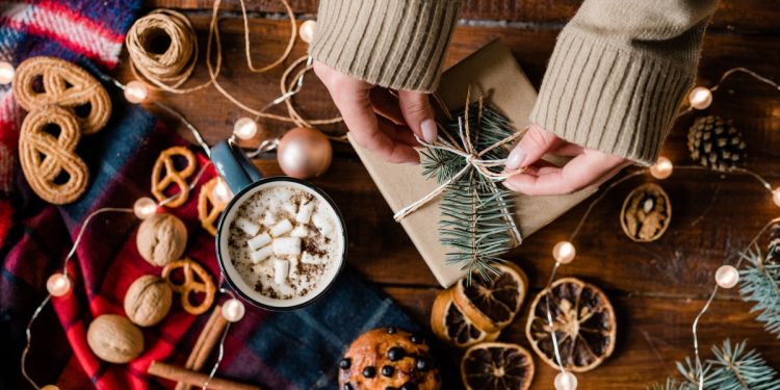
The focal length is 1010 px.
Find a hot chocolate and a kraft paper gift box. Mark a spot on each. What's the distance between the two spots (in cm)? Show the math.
Hot chocolate: at (285, 241), depth ≈ 70.1 cm
Kraft paper gift box: at (414, 184), depth ≈ 70.2 cm
Gap across the image ≈ 9.8 cm
Depth gap = 70.2 − 70.1 = 0.1 cm
Distance = √(gap across the image² + depth gap²) = √(9.8² + 0.1²) = 9.8 cm
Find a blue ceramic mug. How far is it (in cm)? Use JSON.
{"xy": [244, 191], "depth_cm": 69.3}
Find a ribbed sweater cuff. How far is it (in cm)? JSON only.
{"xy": [609, 96], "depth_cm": 59.2}
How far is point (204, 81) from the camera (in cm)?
77.1
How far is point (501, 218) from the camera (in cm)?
69.4
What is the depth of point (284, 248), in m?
0.70
